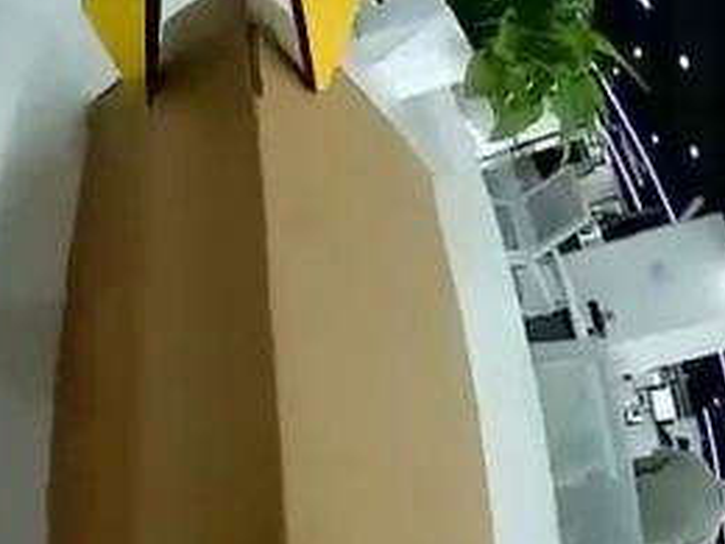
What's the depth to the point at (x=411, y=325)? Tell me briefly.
0.192 metres.
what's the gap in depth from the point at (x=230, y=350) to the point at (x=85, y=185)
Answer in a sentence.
I'd say 0.087 metres.
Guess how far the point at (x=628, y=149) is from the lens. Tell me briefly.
About 5.606 metres from the camera.
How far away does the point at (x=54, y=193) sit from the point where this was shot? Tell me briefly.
0.205 metres, roughly.
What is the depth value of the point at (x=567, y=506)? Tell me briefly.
About 1.012 metres from the camera.
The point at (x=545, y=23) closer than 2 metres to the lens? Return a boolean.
True
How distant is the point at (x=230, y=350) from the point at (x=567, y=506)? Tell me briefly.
approx 1.063 metres
